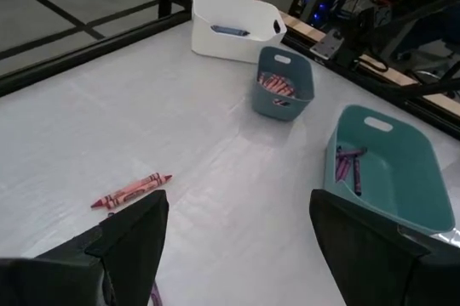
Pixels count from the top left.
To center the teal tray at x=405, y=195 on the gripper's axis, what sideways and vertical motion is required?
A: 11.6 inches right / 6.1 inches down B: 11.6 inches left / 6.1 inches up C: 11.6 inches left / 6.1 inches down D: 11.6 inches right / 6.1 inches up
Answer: A
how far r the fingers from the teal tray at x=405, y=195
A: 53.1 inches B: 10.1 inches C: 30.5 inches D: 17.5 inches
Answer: D
